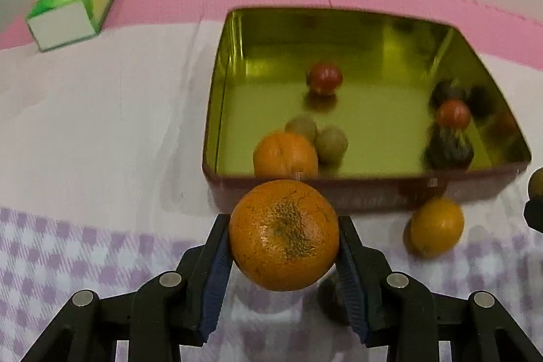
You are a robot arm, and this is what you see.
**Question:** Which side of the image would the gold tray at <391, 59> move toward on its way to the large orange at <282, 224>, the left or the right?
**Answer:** Left.

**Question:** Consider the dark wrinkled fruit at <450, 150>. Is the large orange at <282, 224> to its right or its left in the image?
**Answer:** Left.

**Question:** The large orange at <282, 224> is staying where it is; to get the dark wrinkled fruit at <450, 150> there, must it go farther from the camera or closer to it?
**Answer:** Closer.

